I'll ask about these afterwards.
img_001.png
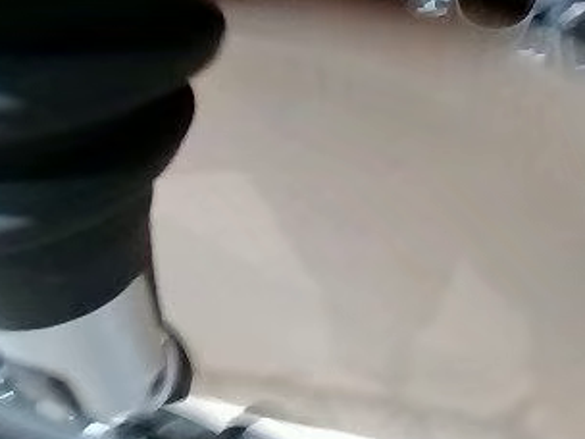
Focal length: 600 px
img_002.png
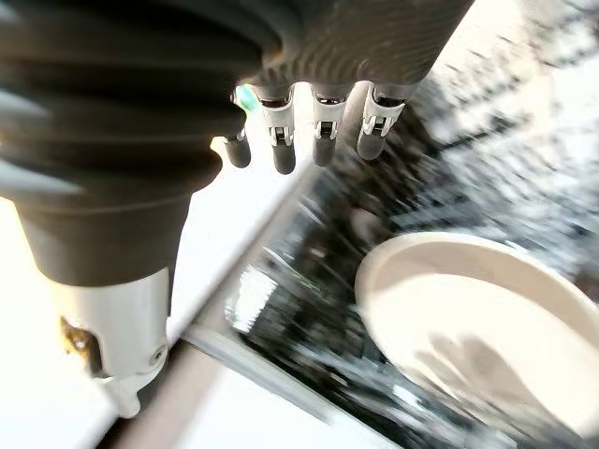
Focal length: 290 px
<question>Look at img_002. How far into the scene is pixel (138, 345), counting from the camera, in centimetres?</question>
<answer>Approximately 7.5 cm</answer>
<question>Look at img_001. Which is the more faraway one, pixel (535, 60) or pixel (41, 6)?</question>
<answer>Pixel (535, 60)</answer>
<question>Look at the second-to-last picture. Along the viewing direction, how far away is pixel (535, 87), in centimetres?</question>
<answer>Approximately 10.5 cm</answer>
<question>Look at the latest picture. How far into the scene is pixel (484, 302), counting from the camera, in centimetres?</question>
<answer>Approximately 24.0 cm</answer>
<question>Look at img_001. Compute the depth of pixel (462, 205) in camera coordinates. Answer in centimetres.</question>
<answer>Approximately 13.0 cm</answer>
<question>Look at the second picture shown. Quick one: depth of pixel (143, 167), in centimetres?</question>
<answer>Approximately 5.1 cm</answer>
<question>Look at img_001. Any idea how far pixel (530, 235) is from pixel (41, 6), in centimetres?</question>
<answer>Approximately 11.0 cm</answer>
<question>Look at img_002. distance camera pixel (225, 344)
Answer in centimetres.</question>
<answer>Approximately 24.1 cm</answer>
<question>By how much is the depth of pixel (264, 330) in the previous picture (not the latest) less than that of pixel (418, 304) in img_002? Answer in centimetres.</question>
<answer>9.7 cm</answer>
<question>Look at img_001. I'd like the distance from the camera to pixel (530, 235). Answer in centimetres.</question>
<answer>Approximately 13.2 cm</answer>
